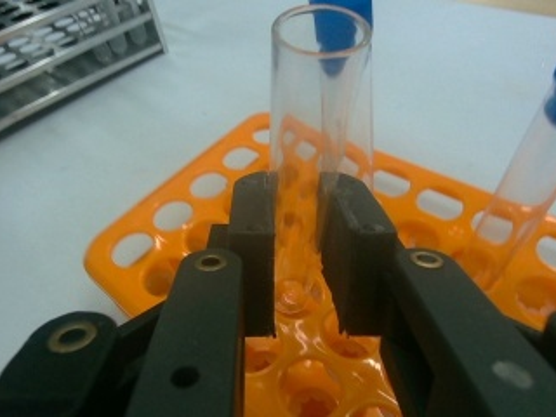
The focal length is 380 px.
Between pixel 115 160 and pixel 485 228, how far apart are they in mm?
242

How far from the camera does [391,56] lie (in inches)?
13.17

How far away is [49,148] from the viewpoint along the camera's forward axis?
0.291m

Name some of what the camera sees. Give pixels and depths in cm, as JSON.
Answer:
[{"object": "orange rack", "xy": [188, 218], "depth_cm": 17.2}, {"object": "blue-capped tube", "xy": [548, 146], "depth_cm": 9.4}]

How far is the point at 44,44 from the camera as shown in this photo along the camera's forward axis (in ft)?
1.026

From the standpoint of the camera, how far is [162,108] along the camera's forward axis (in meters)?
0.313

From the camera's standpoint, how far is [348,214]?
82 millimetres

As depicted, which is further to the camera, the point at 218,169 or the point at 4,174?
the point at 4,174

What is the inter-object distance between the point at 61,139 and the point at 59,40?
9.3 centimetres

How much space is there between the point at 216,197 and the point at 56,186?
157 millimetres

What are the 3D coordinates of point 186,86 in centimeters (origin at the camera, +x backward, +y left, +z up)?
(-33.4, 8.1, 10.9)

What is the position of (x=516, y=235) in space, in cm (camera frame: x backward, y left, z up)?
(-11.6, -7.3, -0.8)

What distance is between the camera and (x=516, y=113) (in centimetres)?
26.3

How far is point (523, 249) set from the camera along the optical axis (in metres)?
0.136

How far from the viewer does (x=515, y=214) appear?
4.38 inches

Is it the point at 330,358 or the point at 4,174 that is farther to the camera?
the point at 4,174

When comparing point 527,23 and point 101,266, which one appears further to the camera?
point 527,23

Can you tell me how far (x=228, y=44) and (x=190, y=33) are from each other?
5.8 centimetres
